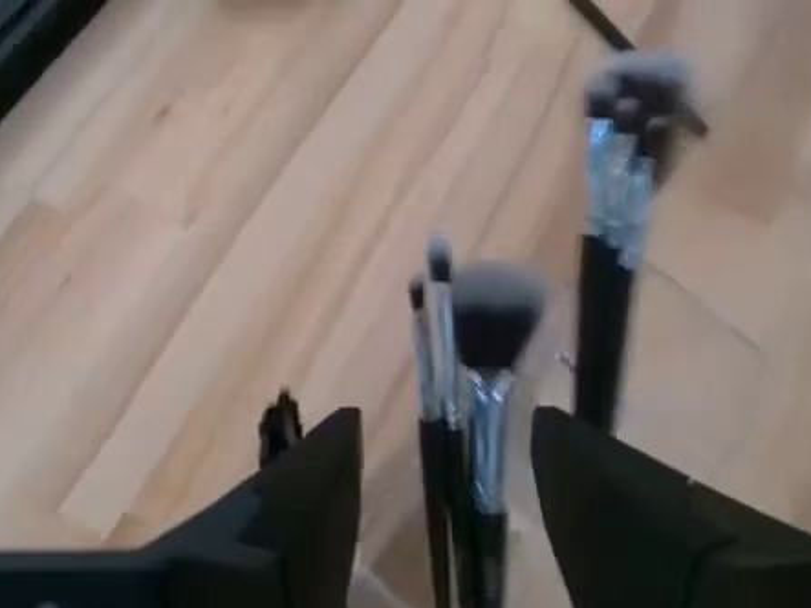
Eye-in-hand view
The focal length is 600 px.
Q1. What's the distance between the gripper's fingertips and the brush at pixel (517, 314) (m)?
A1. 0.046 metres.

